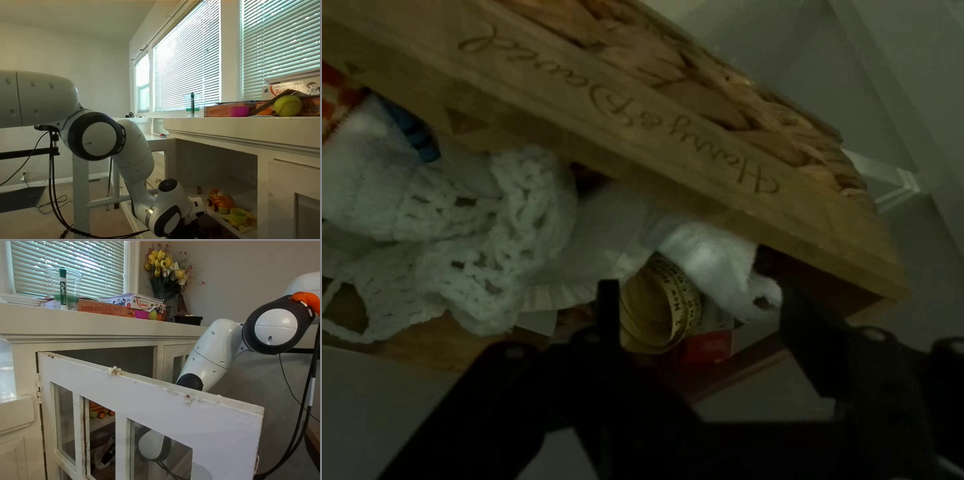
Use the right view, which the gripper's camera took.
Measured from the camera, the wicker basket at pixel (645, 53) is 19.8 cm away.
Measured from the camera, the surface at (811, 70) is 54.0 cm away.
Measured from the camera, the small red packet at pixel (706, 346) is 30.8 cm away.
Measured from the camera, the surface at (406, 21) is 12.7 cm away.
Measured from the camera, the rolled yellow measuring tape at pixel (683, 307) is 30.6 cm away.
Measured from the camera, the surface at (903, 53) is 36.6 cm away.
